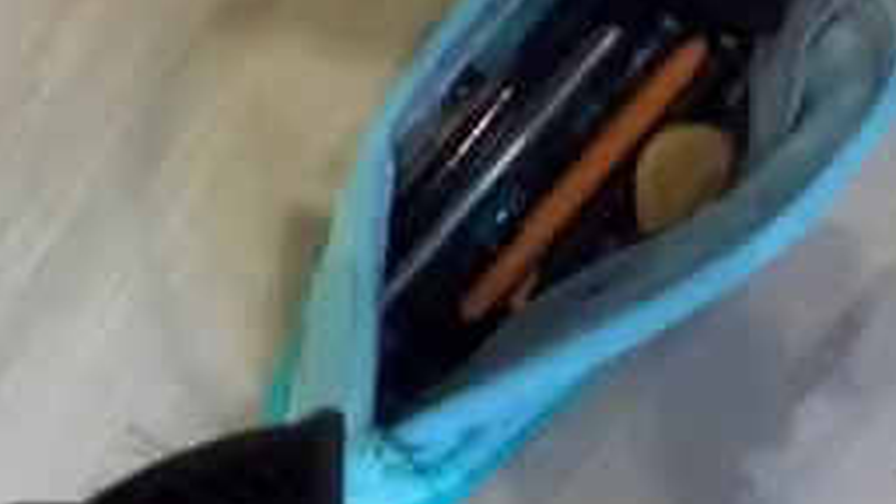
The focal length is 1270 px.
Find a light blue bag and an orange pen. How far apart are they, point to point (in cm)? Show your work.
Light blue bag: at (827, 68), depth: about 37.8 cm
Orange pen: at (673, 75), depth: about 40.7 cm
Difference across the image: about 3.8 cm
Depth difference = 40.7 - 37.8 = 2.9 cm
Total distance = sqrt(difference across the image^2 + depth difference^2) = sqrt(3.8^2 + 2.9^2) = 4.8 cm
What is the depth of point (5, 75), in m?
0.454
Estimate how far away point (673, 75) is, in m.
0.407
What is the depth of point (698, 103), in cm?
41.0
